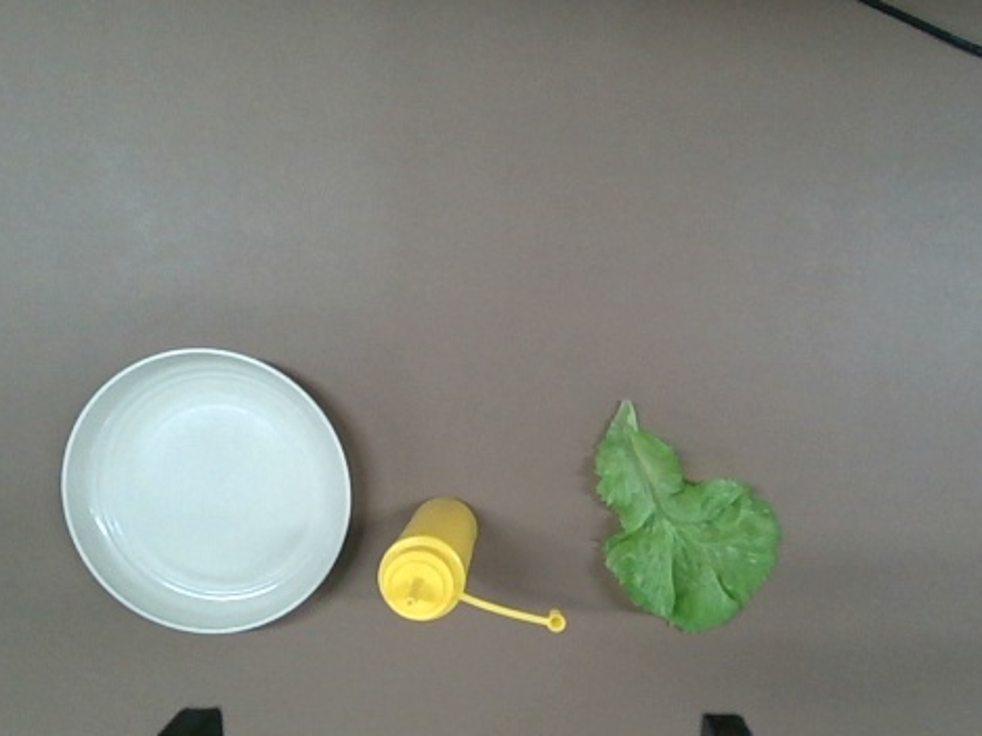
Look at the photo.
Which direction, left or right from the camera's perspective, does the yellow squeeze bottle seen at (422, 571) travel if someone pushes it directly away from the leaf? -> left
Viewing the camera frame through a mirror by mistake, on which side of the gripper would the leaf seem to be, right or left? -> left
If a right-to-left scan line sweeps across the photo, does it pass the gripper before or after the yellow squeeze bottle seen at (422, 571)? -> before
